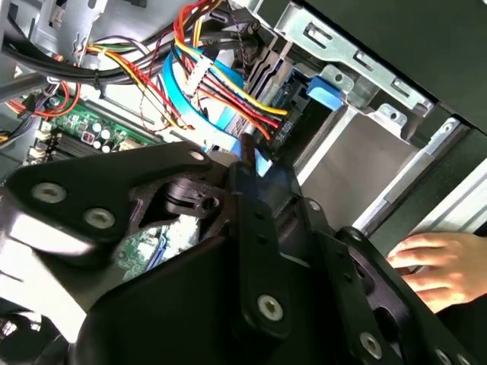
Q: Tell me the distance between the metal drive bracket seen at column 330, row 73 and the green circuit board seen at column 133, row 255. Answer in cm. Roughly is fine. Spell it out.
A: thirty-two centimetres
